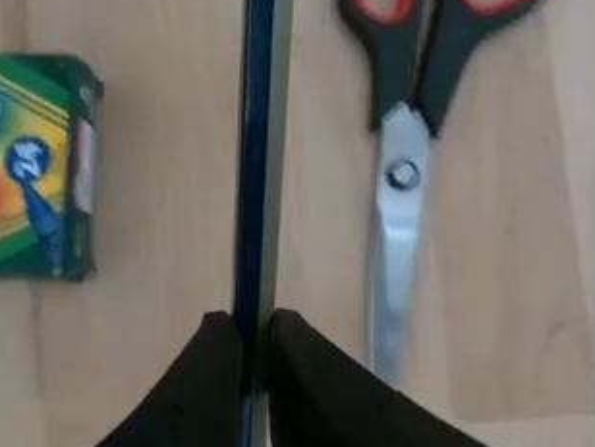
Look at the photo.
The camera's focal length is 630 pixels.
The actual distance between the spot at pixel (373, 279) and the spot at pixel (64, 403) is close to 11.5 centimetres.
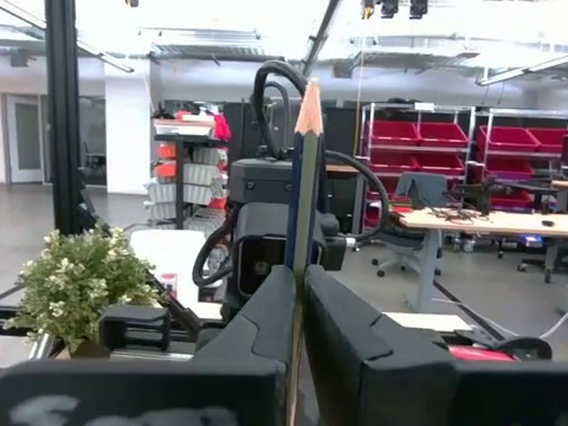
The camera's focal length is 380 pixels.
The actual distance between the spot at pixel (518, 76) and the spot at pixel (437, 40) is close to 118.5 centimetres.
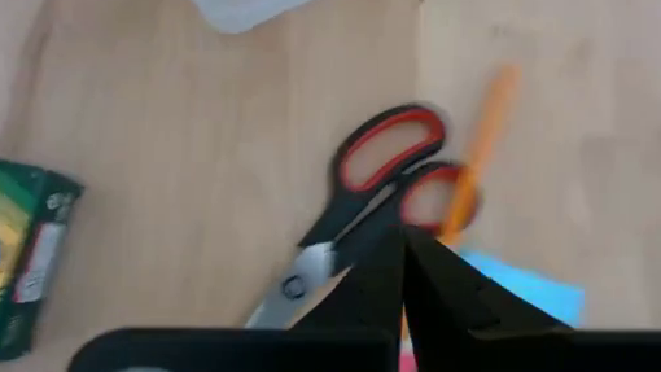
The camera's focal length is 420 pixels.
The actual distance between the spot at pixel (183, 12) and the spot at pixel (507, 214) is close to 20.6 centimetres.
